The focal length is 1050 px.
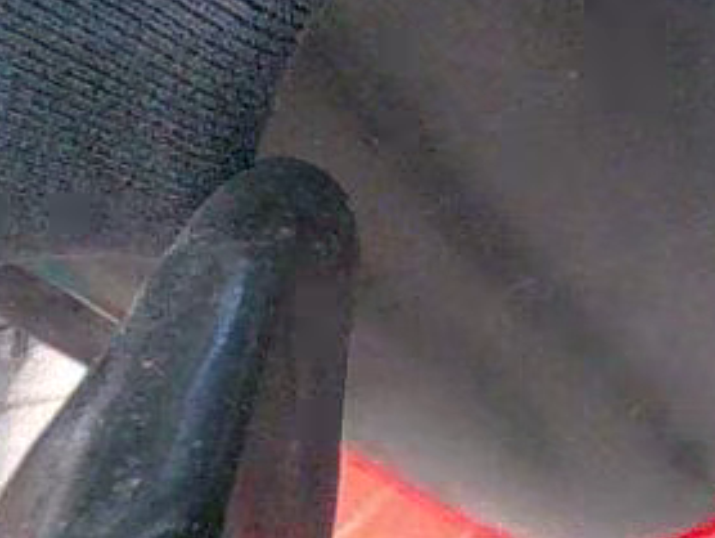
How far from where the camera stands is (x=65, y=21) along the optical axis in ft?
0.336

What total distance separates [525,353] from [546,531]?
0.337 ft

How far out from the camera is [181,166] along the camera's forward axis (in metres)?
0.108

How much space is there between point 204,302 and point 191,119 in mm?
38

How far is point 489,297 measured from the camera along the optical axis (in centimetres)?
23.3

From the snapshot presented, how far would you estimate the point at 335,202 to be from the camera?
0.305 ft

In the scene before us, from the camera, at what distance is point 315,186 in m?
0.092

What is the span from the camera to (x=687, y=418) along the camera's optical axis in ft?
0.896

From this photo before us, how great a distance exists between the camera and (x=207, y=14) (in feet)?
0.336

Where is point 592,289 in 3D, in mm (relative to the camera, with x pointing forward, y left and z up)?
(234, -54, -5)

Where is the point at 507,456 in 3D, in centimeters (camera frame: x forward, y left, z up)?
(28.7, -4.2, -5.2)

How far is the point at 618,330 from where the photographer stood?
24.5cm

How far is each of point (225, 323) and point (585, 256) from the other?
16.9 cm

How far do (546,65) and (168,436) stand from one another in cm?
14.6

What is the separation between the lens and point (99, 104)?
0.105m

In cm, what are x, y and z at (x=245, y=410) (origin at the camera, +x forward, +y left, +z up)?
(6.4, 0.6, -0.8)
